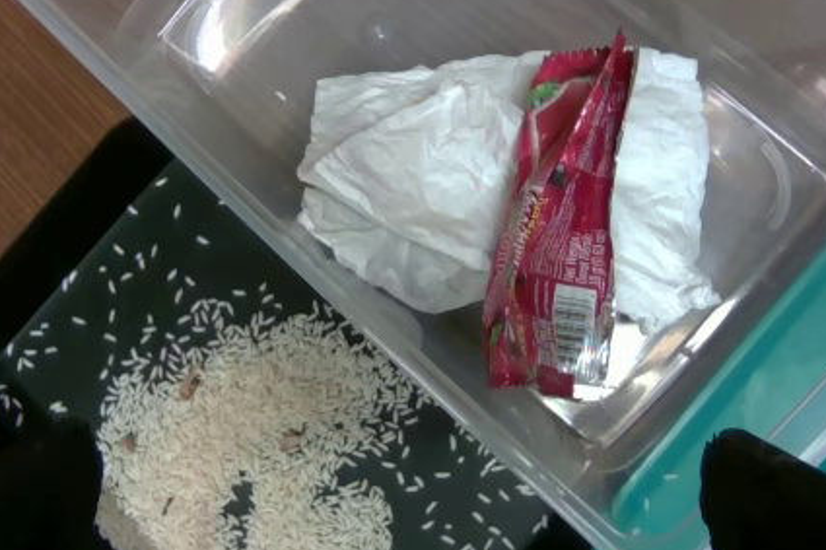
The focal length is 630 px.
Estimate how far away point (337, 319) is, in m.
0.30
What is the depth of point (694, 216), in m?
0.26
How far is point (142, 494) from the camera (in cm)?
30.2
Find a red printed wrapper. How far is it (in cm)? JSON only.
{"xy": [550, 278], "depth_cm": 24.0}
